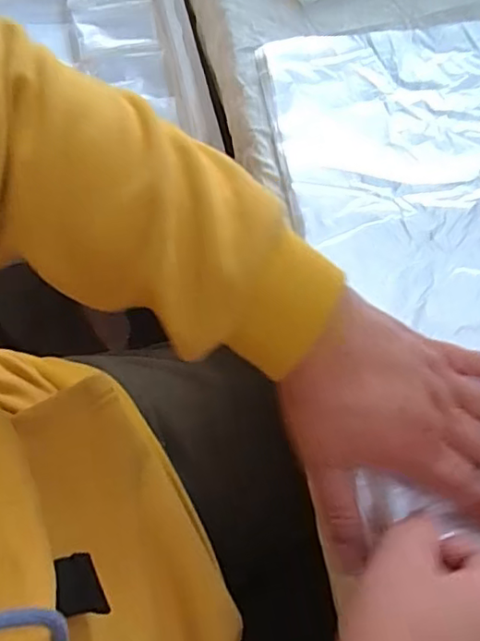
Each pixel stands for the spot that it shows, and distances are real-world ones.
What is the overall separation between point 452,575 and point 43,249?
234mm

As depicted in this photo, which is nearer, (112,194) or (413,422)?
(112,194)

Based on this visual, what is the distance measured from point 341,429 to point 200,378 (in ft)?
0.525

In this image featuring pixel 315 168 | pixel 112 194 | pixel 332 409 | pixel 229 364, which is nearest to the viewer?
pixel 112 194

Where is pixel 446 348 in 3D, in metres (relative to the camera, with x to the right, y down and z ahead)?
(0.124, 0.015, 0.353)

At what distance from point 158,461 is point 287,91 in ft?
0.940

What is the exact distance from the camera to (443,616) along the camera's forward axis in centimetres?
25.6

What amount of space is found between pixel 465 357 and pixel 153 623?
0.226 m

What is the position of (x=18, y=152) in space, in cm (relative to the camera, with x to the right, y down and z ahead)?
(-10.1, -7.7, 25.3)

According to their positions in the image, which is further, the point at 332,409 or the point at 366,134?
the point at 366,134

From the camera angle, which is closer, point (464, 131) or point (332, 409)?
point (332, 409)

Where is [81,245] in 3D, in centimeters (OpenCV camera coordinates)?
(-7.6, -3.7, 27.1)

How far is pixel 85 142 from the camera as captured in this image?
26.3cm

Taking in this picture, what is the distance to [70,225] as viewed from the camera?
0.267 m

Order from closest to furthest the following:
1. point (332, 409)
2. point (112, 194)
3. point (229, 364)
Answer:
point (112, 194), point (332, 409), point (229, 364)

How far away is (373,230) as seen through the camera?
0.396m

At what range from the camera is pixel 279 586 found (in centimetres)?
47.4

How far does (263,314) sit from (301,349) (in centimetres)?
3.0

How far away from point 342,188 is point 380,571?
241 mm

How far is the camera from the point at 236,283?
0.919ft

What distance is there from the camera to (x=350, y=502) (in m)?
0.326

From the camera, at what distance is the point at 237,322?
0.288 metres

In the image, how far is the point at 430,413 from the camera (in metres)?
0.326
